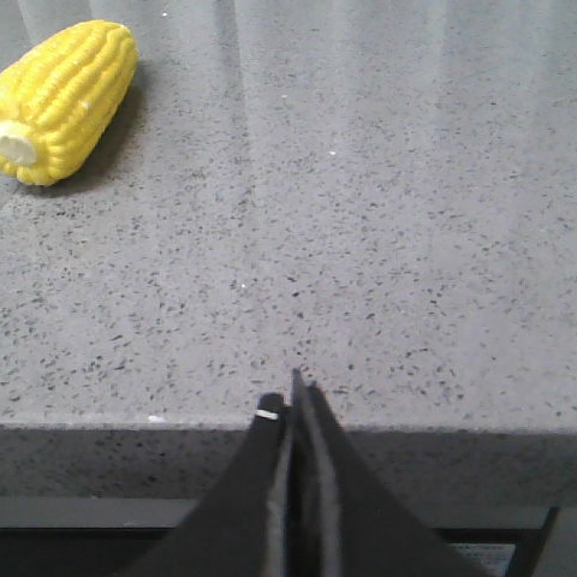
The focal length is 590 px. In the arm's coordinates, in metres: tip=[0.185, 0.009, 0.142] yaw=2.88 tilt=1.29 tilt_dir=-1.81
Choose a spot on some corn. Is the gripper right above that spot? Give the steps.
Corn: pixel (40, 117)
Spot straight below the gripper: (312, 541)
Offset right in the image ≈ -0.105 m
Offset up in the image ≈ 0.169 m
Image right, in the arm's axes = (cos(yaw), sin(yaw)) = (cos(2.88), sin(2.88)) = (-0.966, 0.259)
Image up, in the arm's axes = (-sin(yaw), cos(yaw)) = (-0.259, -0.966)
Move = offset right × image right + offset up × image up = -0.105 × (-0.966, 0.259) + 0.169 × (-0.259, -0.966) = (0.058, -0.190) m
Target = tip + move = (0.185, 0.009) + (0.058, -0.190) = (0.243, -0.181) m
Length of the move = √(0.058² + (-0.190)²) = 0.199 m
Lined up (within 0.02 m)? 0.199 ≥ 0.02, so no
